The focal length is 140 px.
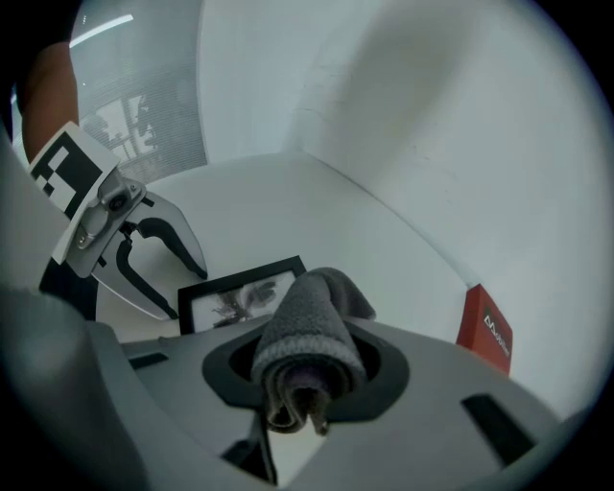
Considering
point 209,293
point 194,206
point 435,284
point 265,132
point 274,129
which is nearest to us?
point 209,293

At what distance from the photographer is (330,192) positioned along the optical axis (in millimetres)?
326

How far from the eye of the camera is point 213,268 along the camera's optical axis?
0.167 m

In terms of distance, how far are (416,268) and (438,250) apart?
110 millimetres

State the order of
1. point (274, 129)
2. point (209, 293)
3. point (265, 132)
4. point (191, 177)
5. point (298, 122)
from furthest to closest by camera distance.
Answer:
point (265, 132) → point (274, 129) → point (298, 122) → point (191, 177) → point (209, 293)

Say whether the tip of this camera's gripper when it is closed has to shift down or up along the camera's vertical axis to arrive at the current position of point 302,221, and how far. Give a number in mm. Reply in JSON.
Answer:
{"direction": "up", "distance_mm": 92}

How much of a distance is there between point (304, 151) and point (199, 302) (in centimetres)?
55.9

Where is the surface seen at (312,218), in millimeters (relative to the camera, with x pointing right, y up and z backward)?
(8, 45, -257)

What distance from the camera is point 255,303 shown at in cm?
14.5

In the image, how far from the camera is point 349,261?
210 millimetres

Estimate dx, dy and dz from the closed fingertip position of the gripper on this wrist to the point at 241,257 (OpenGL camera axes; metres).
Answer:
(-0.083, 0.034, -0.078)

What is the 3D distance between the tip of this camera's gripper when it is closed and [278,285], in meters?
0.062

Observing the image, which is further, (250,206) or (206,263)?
(250,206)

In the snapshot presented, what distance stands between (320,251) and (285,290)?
8.0 centimetres

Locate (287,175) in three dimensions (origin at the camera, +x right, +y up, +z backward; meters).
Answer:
(-0.053, 0.177, -0.352)

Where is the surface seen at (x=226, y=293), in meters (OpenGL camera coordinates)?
(-0.091, -0.057, -0.146)

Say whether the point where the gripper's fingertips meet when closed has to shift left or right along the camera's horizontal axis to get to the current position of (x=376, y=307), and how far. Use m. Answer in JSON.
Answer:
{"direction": "right", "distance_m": 0.096}

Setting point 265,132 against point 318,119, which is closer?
point 318,119

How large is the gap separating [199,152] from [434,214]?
1636 millimetres

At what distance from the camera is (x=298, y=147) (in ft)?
1.663

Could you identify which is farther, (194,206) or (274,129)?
(274,129)

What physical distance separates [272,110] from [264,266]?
2.402 feet

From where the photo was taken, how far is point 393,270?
0.690ft

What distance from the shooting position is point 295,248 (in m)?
0.208

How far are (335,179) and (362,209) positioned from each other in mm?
132

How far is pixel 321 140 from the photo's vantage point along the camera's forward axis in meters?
0.414

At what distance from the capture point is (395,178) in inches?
11.39
